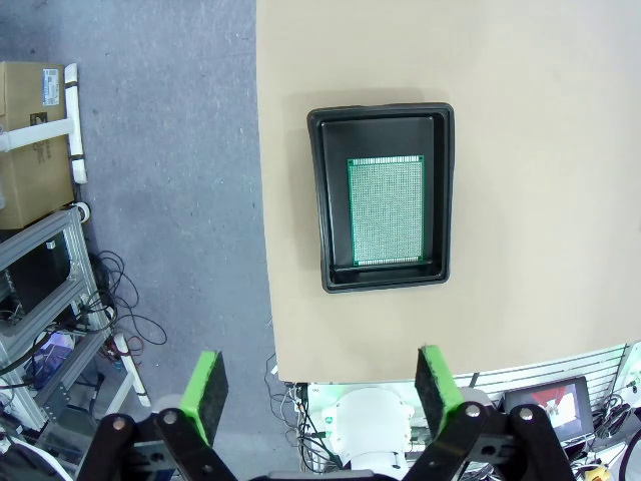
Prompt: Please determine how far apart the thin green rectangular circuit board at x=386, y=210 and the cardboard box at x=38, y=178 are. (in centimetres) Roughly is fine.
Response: 129 cm

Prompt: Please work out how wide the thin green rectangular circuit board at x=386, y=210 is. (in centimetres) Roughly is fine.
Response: 8 cm

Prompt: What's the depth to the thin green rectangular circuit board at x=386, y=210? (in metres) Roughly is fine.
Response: 0.38 m

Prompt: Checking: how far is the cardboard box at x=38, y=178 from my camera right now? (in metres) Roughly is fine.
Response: 1.02 m

